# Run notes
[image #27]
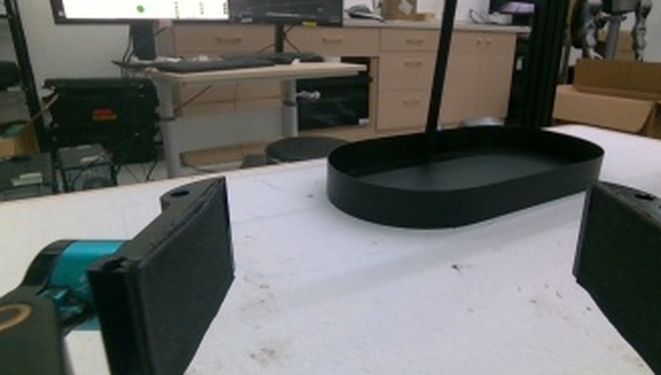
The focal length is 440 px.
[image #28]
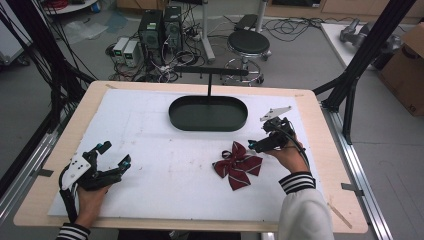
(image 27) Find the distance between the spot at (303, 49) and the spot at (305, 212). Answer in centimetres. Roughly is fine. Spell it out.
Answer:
Two hundred fifteen centimetres.
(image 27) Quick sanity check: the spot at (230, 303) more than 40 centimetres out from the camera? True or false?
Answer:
False.
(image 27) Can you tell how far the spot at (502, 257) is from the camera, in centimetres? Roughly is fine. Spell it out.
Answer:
Twenty-seven centimetres.
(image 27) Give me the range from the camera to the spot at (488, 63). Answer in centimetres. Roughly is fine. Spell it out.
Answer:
Two hundred ninety-two centimetres.
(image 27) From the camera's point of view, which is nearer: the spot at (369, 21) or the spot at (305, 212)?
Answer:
The spot at (305, 212).
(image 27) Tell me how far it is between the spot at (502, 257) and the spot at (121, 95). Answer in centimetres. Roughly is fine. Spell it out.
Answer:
Two hundred forty-six centimetres.
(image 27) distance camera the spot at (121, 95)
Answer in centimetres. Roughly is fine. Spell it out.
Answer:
Two hundred thirty-five centimetres.
